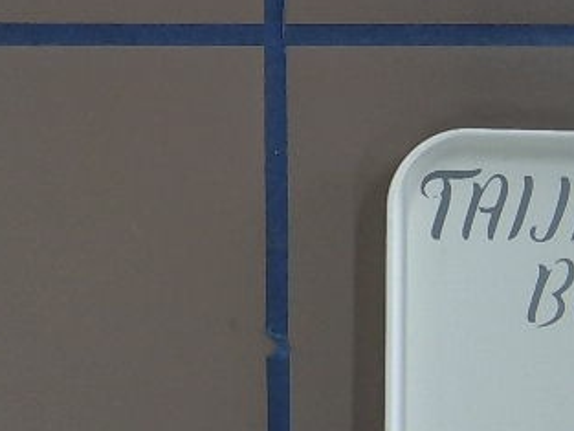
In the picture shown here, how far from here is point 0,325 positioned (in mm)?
362

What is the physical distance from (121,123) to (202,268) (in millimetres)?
72

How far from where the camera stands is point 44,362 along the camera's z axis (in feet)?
1.196

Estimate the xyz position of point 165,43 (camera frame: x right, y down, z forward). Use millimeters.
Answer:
(-53, -75, 367)

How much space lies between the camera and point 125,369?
36.9 cm

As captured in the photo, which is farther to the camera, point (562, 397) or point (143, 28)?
point (562, 397)

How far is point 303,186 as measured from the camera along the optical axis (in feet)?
1.234

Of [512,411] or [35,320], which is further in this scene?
[512,411]

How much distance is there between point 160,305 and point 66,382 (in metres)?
0.052

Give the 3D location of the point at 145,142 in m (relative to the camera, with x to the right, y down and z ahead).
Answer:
(-0.061, -0.032, 0.367)

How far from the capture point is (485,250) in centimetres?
38.5

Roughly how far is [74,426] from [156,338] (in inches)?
2.03

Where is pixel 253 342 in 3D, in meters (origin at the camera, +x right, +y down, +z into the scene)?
(-0.015, 0.055, 0.376)

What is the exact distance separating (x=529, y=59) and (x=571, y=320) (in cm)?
11.6

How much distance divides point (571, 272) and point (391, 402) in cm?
9.8

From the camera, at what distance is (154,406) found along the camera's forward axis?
1.218 ft

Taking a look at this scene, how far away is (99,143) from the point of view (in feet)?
1.196

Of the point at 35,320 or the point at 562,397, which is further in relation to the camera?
the point at 562,397

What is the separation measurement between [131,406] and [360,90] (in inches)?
6.69

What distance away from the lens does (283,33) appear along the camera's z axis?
1.224 ft

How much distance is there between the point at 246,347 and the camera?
1.231 feet
